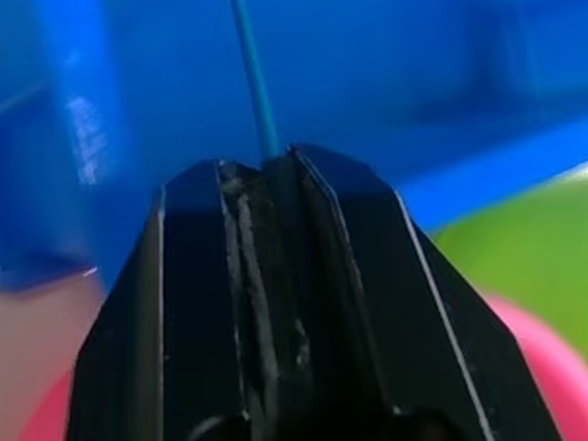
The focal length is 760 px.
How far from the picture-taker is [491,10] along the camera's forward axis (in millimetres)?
247

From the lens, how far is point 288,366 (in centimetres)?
6.3

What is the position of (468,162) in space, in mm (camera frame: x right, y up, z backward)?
(37, 13, -166)

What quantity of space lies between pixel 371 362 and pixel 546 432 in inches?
0.57

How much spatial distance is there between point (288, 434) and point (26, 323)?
122mm

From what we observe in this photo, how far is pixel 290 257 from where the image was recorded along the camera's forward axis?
2.90 inches

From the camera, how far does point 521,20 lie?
0.244 meters

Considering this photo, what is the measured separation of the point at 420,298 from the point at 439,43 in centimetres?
18.9

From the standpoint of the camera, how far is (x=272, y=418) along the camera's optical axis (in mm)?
63

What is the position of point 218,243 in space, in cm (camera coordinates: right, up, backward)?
(-0.7, -0.2, -6.9)

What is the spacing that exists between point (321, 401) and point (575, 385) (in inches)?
4.50

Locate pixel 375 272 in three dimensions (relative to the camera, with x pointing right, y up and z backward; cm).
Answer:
(0.7, -0.4, -6.6)

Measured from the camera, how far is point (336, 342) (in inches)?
2.57

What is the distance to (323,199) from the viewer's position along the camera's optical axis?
0.075 m

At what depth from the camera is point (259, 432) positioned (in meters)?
0.062

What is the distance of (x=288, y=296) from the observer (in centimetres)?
6.9
